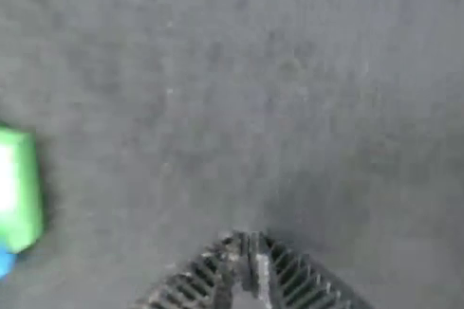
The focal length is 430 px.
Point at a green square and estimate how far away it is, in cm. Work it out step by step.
Position in the image: (5, 186)
Opposite edges: (9, 128), (9, 251)
Size in pixels = 251 - 128 = 123 px
Physical size ≈ 3.8 cm
Distance from the camera = focal length × physical size / size in pixels = 430 × 3.8 / 123 = 13.3 cm
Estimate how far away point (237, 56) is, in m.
0.111
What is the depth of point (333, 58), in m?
0.110
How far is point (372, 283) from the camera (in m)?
0.148
